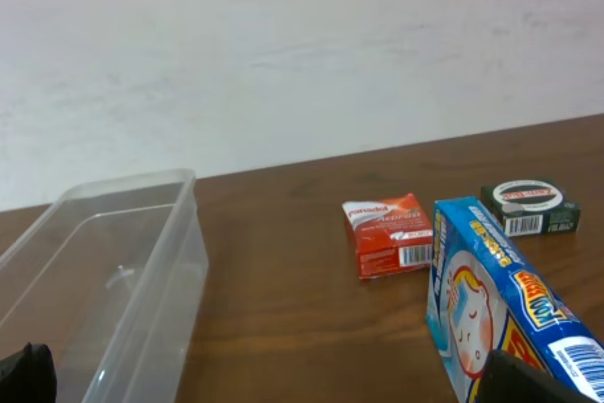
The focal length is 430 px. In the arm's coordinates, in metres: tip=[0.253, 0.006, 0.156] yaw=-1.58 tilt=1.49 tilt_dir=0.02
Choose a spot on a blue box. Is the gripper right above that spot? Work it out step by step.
Blue box: at (522, 340)
Going straight down, the gripper lands: below the picture
Gap right in the picture ≈ 0.092 m
Gap up in the picture ≈ 0.068 m
Picture right, in the arm's axes = (cos(yaw), sin(yaw)) = (cos(-1.58), sin(-1.58)) = (-0.009, -1.000)
Picture up, in the arm's axes = (-sin(yaw), cos(yaw)) = (1.000, -0.009)
Move = gap right · picture right + gap up · picture up = 0.092 · (-0.009, -1.000) + 0.068 · (1.000, -0.009) = (0.067, -0.093) m
New position = tip + move = (0.253, 0.006) + (0.067, -0.093) = (0.320, -0.087) m
Length of the move = √(0.067² + (-0.093)²) = 0.115 m
Lined up (within 0.02 m)? 0.115 ≥ 0.02, so no
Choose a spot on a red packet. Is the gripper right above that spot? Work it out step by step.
Red packet: at (388, 236)
Going straight down, the gripper lands: below the picture
Gap right in the picture ≈ 0.073 m
Gap up in the picture ≈ 0.245 m
Picture right, in the arm's axes = (cos(yaw), sin(yaw)) = (cos(-1.58), sin(-1.58)) = (-0.009, -1.000)
Picture up, in the arm's axes = (-sin(yaw), cos(yaw)) = (1.000, -0.009)
Move = gap right · picture right + gap up · picture up = 0.073 · (-0.009, -1.000) + 0.245 · (1.000, -0.009) = (0.244, -0.075) m
New position = tip + move = (0.253, 0.006) + (0.244, -0.075) = (0.497, -0.069) m
Length of the move = √(0.244² + (-0.075)²) = 0.255 m
Lined up (within 0.02 m)? 0.255 ≥ 0.02, so no
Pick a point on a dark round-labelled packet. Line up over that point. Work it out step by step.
Dark round-labelled packet: at (526, 206)
Going straight down, the gripper lands: below the picture
Gap right in the picture ≈ 0.199 m
Gap up in the picture ≈ 0.273 m
Picture right, in the arm's axes = (cos(yaw), sin(yaw)) = (cos(-1.58), sin(-1.58)) = (-0.009, -1.000)
Picture up, in the arm's axes = (-sin(yaw), cos(yaw)) = (1.000, -0.009)
Move = gap right · picture right + gap up · picture up = 0.199 · (-0.009, -1.000) + 0.273 · (1.000, -0.009) = (0.271, -0.201) m
New position = tip + move = (0.253, 0.006) + (0.271, -0.201) = (0.524, -0.195) m
Length of the move = √(0.271² + (-0.201)²) = 0.337 m
Lined up before the move (within 0.02 m)? 0.337 ≥ 0.02, so no
